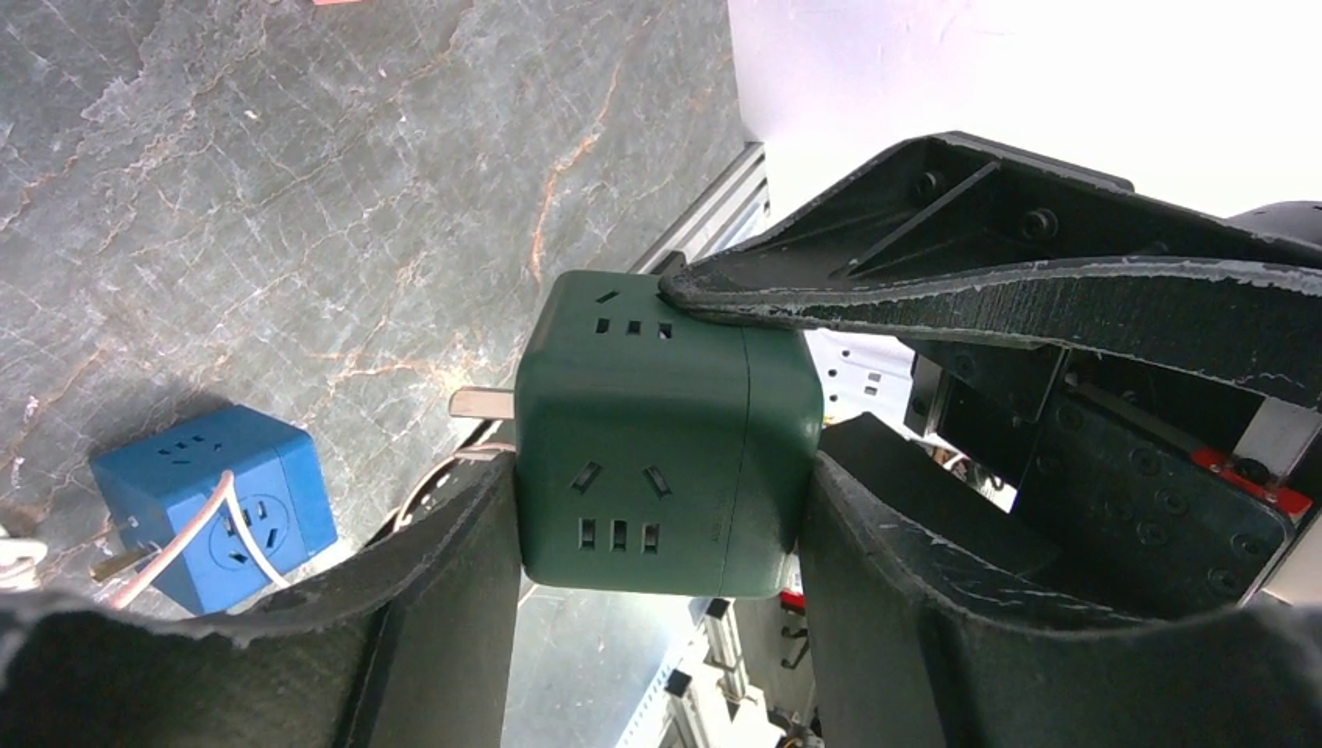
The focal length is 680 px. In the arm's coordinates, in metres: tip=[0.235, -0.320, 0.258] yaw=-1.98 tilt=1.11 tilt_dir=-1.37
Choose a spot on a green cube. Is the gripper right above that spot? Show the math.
Green cube: at (668, 401)
Where the gripper would land: (136, 319)
Offset right in the image ≈ -0.018 m (measured in the arm's xy plane; from this camera angle, the point appears right of the landing spot)
Offset up in the image ≈ 0.023 m (measured in the arm's xy plane; from this camera angle, the point appears below the landing spot)
Image right, in the arm's axes = (cos(yaw), sin(yaw)) = (cos(-1.98), sin(-1.98)) = (-0.398, -0.917)
Image up, in the arm's axes = (-sin(yaw), cos(yaw)) = (0.917, -0.398)
Move = offset right × image right + offset up × image up = -0.018 × (-0.398, -0.917) + 0.023 × (0.917, -0.398) = (0.028, 0.007) m
Goal = tip + move = (0.235, -0.320) + (0.028, 0.007) = (0.263, -0.313) m
Length of the move = √(0.028² + 0.007²) = 0.029 m
Lined up (within 0.02 m)? 0.029 ≥ 0.02, so no
